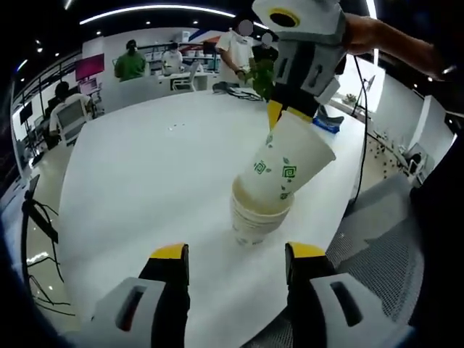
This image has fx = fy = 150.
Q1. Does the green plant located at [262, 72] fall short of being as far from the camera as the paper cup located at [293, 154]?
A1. no

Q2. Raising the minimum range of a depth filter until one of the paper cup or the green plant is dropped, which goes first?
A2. the paper cup

